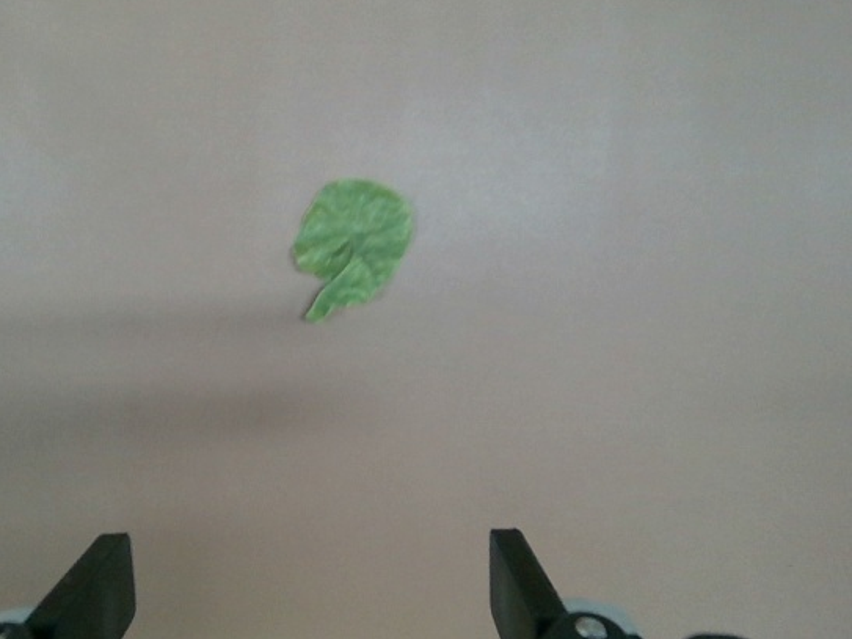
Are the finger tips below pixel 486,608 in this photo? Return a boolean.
false
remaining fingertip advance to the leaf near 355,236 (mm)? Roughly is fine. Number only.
434
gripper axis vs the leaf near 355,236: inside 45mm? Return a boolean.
false
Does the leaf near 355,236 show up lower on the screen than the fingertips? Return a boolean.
false
